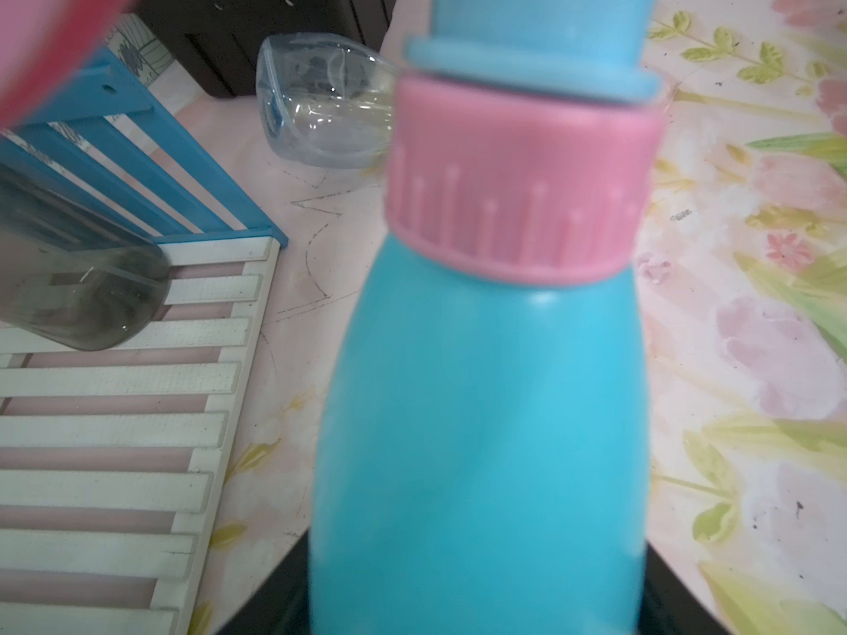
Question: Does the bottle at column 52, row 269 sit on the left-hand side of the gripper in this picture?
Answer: Yes.

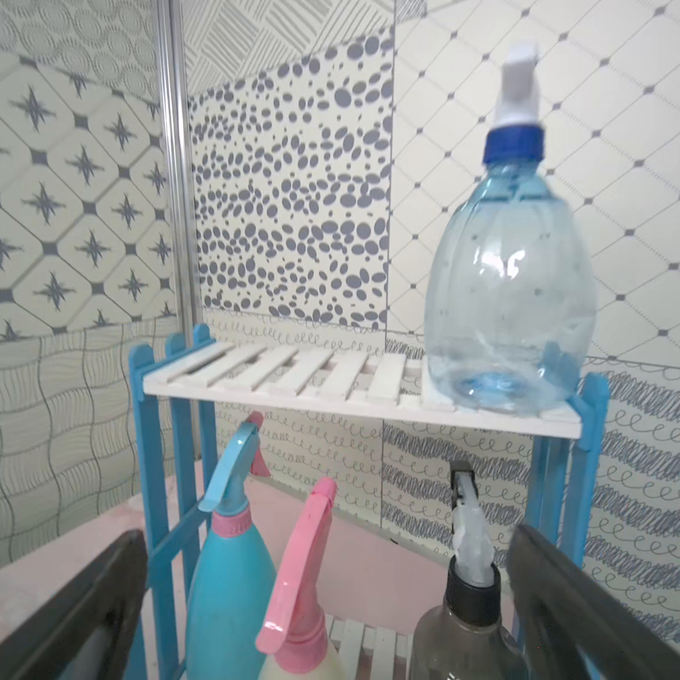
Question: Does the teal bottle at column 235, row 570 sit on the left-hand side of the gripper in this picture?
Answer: Yes.

